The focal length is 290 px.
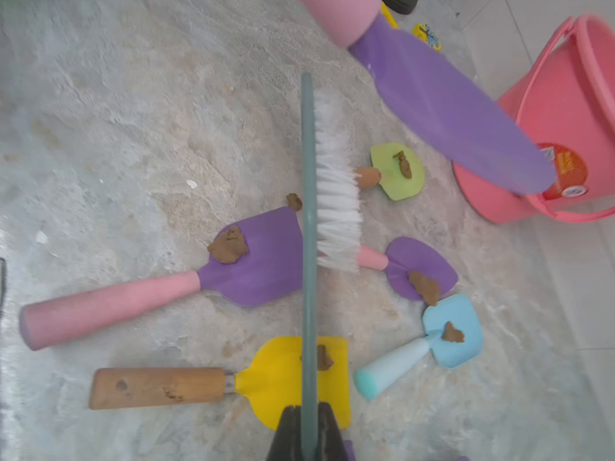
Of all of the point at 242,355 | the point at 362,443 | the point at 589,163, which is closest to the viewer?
the point at 242,355

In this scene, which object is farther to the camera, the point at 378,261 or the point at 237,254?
the point at 378,261

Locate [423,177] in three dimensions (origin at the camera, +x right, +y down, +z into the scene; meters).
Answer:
(0.163, -0.067, 0.419)

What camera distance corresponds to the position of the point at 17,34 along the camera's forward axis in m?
0.241

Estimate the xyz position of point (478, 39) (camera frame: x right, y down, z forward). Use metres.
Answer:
(0.349, -0.363, 0.630)

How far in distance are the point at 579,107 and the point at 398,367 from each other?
0.324m

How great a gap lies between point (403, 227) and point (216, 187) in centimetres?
23.4

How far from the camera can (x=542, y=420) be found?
387mm

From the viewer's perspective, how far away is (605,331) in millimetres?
484

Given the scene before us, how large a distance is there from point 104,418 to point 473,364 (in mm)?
384

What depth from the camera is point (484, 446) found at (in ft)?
1.069

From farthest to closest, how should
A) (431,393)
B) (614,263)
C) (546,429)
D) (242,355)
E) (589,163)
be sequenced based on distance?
(614,263) > (546,429) > (589,163) > (431,393) > (242,355)

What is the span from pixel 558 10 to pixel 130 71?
2.177 feet

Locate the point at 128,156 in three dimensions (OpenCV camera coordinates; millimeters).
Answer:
(-151, -57, 249)

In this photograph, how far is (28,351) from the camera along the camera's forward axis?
179 millimetres

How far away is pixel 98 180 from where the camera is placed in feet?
0.761

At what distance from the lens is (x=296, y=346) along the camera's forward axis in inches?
9.70

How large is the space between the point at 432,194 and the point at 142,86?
1.219 ft

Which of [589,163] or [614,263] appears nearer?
[589,163]

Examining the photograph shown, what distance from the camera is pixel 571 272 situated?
20.33 inches

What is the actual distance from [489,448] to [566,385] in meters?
0.217

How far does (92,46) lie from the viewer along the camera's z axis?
26.7cm

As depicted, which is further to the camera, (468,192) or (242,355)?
(468,192)
